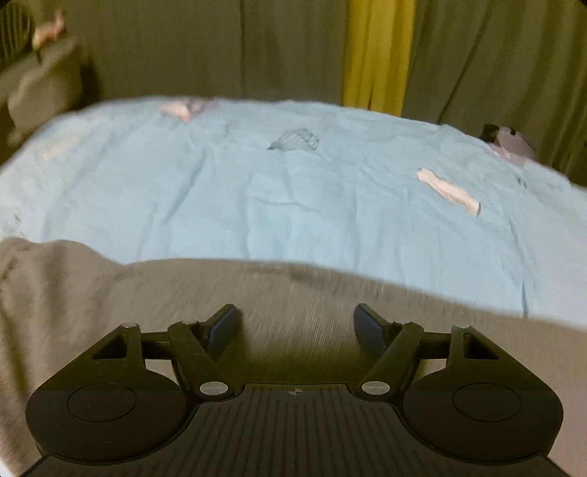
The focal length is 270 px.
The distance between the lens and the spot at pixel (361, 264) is 8.4 in.
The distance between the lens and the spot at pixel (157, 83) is 38.7 in.
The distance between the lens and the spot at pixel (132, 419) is 1.7 in.
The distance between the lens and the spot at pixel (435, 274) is 8.0 in.
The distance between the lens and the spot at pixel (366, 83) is 32.9 in.
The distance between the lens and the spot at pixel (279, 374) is 5.7 in.
